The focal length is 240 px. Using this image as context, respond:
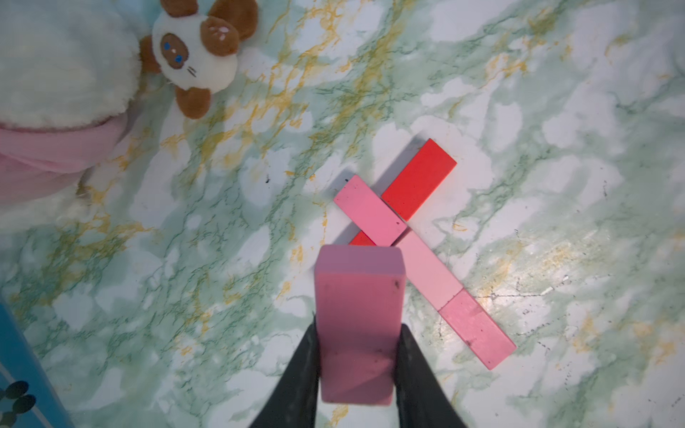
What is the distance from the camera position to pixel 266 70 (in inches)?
8.82

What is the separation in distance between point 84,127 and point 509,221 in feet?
1.121

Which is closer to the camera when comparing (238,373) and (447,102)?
(447,102)

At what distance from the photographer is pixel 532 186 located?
201mm

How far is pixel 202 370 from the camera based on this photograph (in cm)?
23.5

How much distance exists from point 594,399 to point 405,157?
0.248 metres

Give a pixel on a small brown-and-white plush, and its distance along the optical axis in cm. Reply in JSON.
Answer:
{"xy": [193, 56], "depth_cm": 19.0}

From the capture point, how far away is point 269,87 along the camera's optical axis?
0.224 metres

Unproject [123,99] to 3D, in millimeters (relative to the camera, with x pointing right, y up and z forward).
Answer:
(-184, 76, 191)

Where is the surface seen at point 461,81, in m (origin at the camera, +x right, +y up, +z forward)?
(0.091, 0.096, 0.204)

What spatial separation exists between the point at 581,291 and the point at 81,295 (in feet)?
1.548

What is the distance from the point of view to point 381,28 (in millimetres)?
211

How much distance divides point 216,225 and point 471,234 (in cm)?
23.6

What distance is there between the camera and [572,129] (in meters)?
0.195

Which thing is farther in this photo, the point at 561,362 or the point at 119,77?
the point at 561,362

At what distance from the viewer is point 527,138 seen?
0.655 ft

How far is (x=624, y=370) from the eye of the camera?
19.7 cm

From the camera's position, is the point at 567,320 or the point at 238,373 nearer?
the point at 567,320
